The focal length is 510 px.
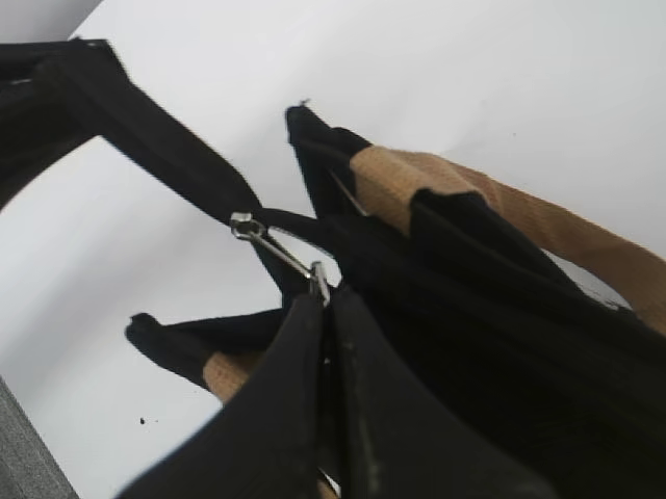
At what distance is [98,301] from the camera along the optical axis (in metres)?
0.406

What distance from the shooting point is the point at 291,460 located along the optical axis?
0.061m

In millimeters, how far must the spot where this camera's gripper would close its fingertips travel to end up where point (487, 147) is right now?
256

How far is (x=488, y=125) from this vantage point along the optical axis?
346 mm

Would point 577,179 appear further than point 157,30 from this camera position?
No

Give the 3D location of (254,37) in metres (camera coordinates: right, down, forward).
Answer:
(-0.069, -0.166, 0.440)

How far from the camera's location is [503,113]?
1.132ft

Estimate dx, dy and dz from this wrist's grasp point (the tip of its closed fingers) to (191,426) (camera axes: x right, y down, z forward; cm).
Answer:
(-9.6, 10.7, 22.6)

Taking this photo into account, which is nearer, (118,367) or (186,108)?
(118,367)

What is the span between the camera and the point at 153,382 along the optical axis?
0.366 metres

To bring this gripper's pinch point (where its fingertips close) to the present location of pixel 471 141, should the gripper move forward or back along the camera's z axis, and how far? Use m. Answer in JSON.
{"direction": "forward", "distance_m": 0.225}

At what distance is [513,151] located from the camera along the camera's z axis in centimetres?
33.4

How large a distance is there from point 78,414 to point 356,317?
1.174ft

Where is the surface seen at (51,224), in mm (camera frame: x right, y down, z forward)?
(-247, -6, 448)

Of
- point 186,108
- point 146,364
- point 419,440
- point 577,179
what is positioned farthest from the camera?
point 186,108

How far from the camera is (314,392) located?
80mm

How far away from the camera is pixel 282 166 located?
39.0 centimetres

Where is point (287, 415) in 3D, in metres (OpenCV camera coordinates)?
(-0.007, 0.026, 0.073)

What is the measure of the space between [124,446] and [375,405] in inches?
13.61

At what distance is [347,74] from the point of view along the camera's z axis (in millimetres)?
398

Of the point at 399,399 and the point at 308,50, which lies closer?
the point at 399,399

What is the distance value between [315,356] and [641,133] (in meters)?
0.299

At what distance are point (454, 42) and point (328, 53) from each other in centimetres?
9.9

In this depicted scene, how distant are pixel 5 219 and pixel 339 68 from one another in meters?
0.333

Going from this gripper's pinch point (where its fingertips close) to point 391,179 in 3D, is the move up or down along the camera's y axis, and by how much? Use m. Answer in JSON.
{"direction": "up", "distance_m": 0.042}

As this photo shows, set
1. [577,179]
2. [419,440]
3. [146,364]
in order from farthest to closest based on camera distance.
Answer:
1. [146,364]
2. [577,179]
3. [419,440]

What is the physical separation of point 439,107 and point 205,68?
0.700 ft
